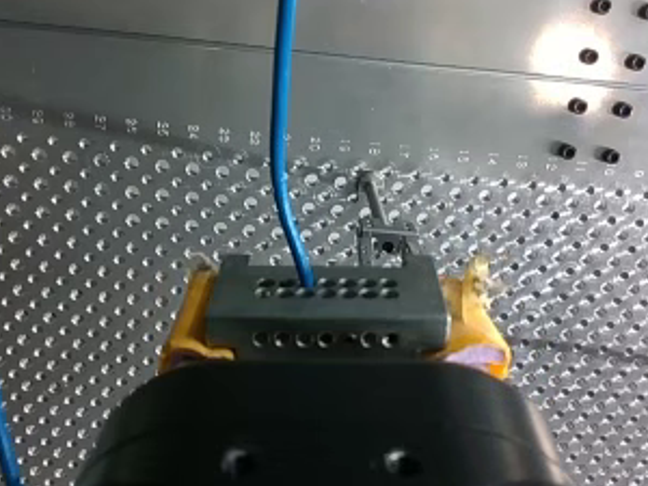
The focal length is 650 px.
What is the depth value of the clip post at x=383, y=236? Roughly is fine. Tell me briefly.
Approximately 34 cm.
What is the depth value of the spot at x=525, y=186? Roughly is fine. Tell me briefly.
About 44 cm.
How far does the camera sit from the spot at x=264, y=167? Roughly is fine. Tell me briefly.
The spot at x=264, y=167 sits about 44 cm away.
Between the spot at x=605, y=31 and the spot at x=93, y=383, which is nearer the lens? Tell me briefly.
I'd say the spot at x=605, y=31.
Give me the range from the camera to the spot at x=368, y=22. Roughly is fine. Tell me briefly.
Its depth is about 40 cm.
